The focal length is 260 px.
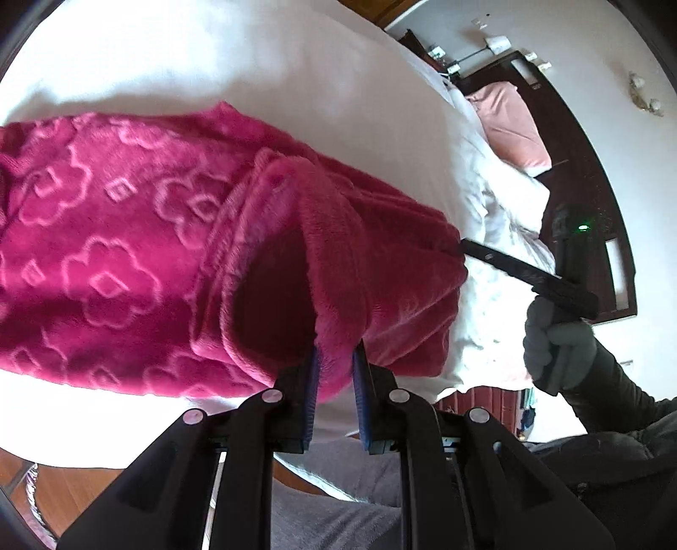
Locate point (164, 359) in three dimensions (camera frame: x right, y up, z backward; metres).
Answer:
(-0.120, -0.056, -0.146)

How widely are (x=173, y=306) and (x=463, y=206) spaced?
52.7cm

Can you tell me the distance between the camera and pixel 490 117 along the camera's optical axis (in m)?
1.225

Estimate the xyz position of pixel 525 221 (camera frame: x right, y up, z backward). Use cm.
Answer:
(79.5, 24.8, -88.4)

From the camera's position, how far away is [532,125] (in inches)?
41.68

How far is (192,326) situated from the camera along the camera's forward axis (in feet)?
0.522

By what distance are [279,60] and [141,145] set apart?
24.0cm

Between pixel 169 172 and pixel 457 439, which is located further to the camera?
pixel 169 172

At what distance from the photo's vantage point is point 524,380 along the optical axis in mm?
726

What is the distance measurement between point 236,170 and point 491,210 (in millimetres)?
604

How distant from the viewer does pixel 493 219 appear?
1.811 ft

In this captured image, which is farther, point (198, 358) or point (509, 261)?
point (509, 261)

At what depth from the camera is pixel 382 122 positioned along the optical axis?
36.3 cm

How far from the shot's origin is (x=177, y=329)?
0.516 feet

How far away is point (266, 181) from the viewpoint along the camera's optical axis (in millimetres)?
161

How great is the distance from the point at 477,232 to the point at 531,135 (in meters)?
1.250

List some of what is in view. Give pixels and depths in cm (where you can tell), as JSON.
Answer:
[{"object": "dark headboard", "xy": [593, 169]}, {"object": "white bed", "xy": [253, 63], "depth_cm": 23.7}, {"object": "pink pillow", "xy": [512, 123], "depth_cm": 112.6}]

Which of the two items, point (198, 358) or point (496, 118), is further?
point (496, 118)
